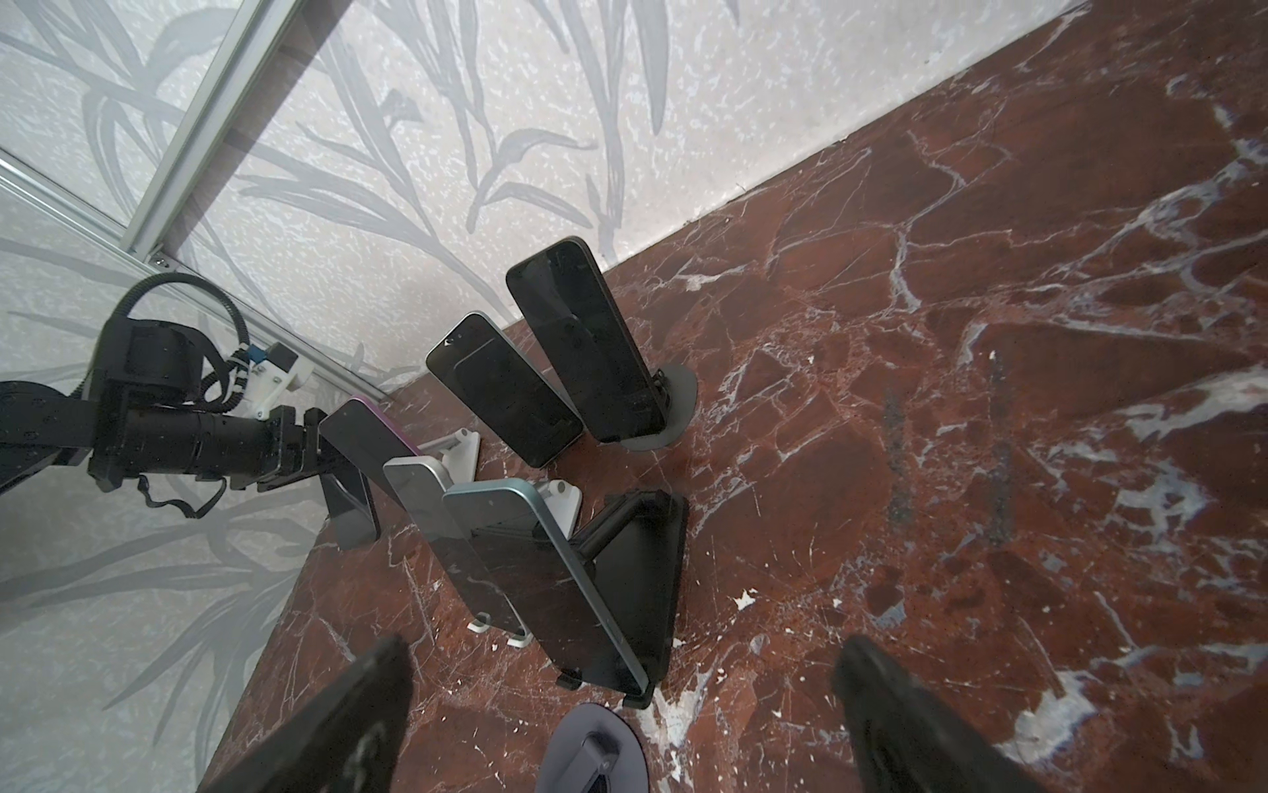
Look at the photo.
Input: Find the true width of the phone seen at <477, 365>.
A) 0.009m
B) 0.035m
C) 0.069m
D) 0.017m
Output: C
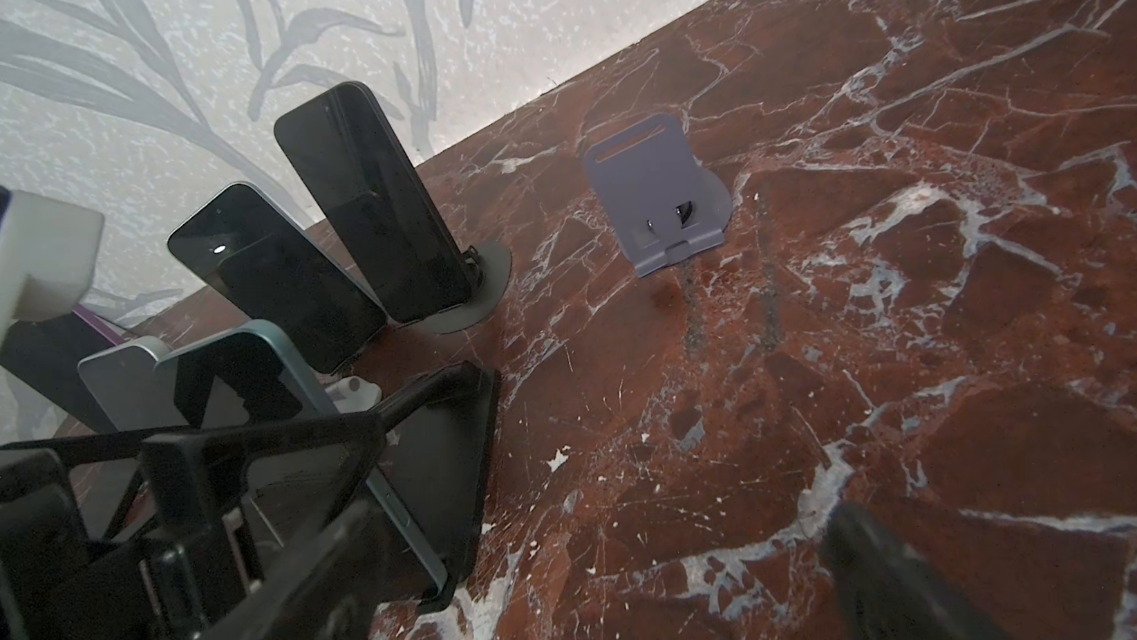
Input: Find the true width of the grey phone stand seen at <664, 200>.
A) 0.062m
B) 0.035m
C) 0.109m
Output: A
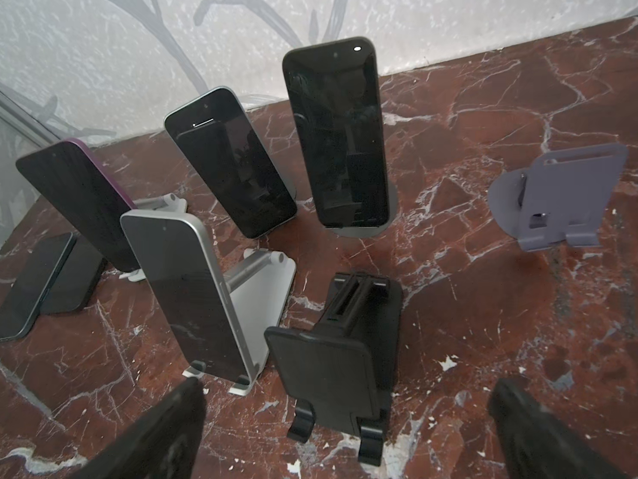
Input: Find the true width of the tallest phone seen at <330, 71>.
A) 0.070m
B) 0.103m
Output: A
